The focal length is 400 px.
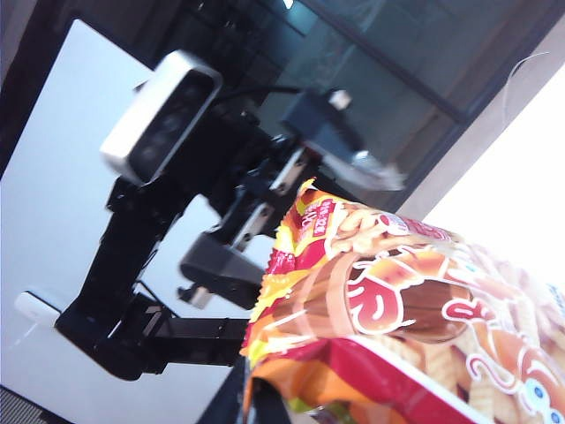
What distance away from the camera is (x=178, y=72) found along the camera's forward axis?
0.21 meters

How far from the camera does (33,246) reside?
1033 mm

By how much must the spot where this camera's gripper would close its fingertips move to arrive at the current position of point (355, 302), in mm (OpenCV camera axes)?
(26, -14, 5)

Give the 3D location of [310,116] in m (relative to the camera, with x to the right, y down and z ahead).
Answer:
(0.014, -0.057, 0.240)

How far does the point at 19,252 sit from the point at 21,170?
218mm

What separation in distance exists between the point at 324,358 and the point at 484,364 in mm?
39

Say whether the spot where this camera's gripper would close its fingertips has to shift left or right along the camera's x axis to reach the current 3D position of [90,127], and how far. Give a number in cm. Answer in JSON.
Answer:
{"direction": "left", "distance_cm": 44.9}

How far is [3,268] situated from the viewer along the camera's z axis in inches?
41.53

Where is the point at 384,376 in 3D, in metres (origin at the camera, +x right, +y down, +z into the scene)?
(0.021, 0.036, 0.087)

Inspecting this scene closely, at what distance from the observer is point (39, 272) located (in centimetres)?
105.5

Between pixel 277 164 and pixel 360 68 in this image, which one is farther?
pixel 360 68

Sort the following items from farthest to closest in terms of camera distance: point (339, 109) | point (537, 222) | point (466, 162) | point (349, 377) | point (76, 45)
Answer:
point (466, 162)
point (76, 45)
point (537, 222)
point (339, 109)
point (349, 377)

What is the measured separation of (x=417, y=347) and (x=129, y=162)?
0.564ft

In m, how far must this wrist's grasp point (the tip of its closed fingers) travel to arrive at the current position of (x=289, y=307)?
0.02

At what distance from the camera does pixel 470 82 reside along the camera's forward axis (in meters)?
2.62

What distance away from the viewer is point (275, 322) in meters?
0.10

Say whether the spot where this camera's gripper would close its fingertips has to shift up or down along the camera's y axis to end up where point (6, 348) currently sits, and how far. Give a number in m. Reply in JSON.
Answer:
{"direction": "down", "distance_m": 0.353}

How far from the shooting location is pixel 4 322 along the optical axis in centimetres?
111.0

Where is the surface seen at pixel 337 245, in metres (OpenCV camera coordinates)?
(0.015, 0.011, 0.123)

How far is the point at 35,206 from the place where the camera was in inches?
39.33

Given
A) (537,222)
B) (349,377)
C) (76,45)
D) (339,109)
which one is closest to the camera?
(349,377)

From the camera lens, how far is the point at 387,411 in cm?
8.6

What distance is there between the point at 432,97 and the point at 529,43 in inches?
24.75

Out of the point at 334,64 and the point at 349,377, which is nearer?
the point at 349,377

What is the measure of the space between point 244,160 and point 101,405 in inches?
47.52

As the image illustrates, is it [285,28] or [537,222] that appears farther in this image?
[285,28]

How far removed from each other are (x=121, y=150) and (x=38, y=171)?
925 mm
